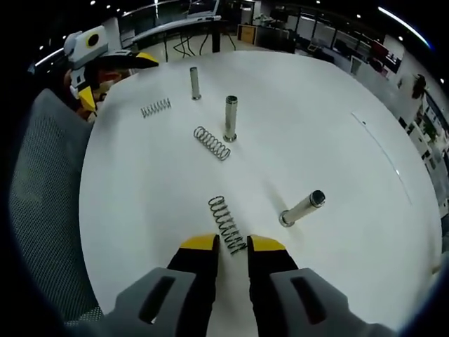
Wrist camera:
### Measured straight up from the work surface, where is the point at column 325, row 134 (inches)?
Its height is 0.0 inches.

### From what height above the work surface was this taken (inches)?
It's 5.4 inches up.

